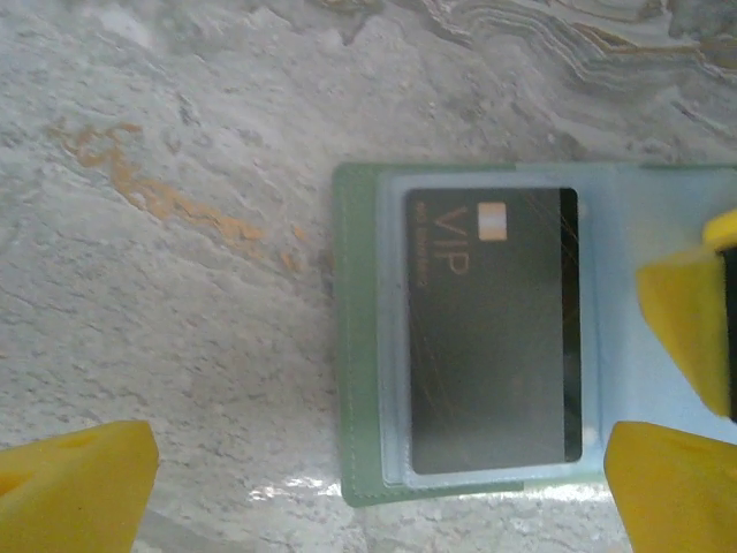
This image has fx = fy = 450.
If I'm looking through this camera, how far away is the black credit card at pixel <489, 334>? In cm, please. 13.5 cm
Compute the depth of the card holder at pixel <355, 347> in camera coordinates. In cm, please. 14.2 cm
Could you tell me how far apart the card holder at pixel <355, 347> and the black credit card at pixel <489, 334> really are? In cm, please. 4.1 cm
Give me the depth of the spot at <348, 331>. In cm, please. 14.2 cm
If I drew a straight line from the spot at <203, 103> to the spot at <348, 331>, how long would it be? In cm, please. 8.4 cm
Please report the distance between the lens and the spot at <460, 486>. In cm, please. 14.5 cm
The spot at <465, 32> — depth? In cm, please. 14.6 cm
